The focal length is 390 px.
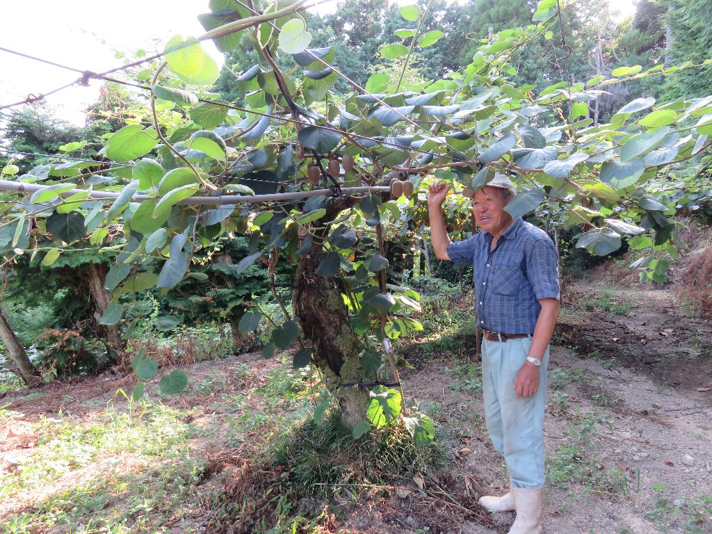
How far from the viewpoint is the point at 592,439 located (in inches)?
96.3

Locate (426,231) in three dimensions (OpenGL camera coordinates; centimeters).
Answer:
(63, 32, -350)

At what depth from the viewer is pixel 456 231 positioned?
157 inches

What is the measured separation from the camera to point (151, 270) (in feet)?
4.55

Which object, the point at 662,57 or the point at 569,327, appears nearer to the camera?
the point at 569,327

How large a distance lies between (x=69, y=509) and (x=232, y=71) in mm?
2358

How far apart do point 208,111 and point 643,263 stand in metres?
3.49

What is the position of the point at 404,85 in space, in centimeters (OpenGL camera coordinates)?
(24, 90, -193)

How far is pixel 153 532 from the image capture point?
1827 millimetres

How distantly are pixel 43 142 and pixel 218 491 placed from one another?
566 cm

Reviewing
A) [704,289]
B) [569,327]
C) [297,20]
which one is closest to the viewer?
[297,20]

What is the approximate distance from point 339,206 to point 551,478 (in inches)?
71.2

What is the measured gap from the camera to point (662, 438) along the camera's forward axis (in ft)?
8.16

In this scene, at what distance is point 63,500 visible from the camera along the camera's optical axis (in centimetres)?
212

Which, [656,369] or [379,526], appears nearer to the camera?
[379,526]

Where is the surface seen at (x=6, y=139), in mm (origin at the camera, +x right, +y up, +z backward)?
(-4605, 1682, -5168)

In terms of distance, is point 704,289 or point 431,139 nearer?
point 431,139

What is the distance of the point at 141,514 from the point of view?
6.45 ft

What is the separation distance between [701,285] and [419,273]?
4.46m

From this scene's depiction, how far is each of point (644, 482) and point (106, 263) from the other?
5.46 meters

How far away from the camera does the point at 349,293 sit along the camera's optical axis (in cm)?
203

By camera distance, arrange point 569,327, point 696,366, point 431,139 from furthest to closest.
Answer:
point 569,327 > point 696,366 > point 431,139

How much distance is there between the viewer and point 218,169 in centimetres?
125
